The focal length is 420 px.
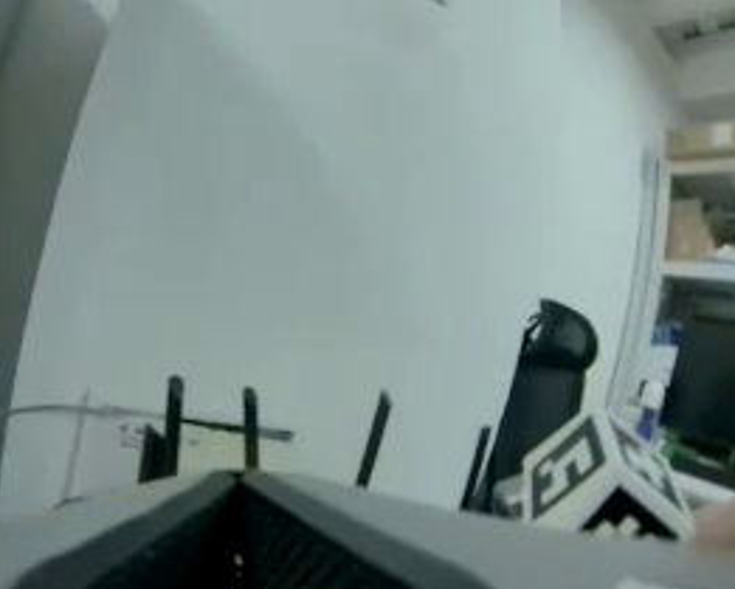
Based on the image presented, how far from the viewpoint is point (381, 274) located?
0.674m

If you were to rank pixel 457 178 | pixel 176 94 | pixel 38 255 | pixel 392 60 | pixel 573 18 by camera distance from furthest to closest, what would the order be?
pixel 573 18 → pixel 457 178 → pixel 392 60 → pixel 38 255 → pixel 176 94

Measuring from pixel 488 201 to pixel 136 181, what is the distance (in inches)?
24.15

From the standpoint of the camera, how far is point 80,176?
0.398m

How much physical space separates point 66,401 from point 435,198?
633 mm

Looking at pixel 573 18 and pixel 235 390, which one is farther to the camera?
pixel 573 18

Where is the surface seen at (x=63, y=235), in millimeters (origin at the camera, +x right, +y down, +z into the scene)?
(-343, -67, 397)

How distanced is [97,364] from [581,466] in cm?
48.7

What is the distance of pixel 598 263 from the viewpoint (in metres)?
1.582

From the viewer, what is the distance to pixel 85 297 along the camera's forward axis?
42.2 centimetres

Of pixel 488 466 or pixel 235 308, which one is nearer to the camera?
pixel 235 308

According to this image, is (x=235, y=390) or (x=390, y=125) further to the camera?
(x=390, y=125)

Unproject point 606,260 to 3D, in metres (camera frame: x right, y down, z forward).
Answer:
(0.905, -0.113, 1.624)

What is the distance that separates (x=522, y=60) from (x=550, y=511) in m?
0.885

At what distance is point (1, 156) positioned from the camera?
1.511 feet

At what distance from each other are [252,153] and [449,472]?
0.697 metres

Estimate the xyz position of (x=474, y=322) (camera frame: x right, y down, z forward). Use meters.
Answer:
(0.197, 0.052, 0.819)

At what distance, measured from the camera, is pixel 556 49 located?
921 millimetres

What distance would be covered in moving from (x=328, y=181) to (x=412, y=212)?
0.163m

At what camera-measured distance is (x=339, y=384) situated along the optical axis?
0.657m

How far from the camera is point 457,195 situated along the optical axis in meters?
0.754

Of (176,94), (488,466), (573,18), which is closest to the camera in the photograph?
(176,94)

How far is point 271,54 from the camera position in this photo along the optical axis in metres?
0.522
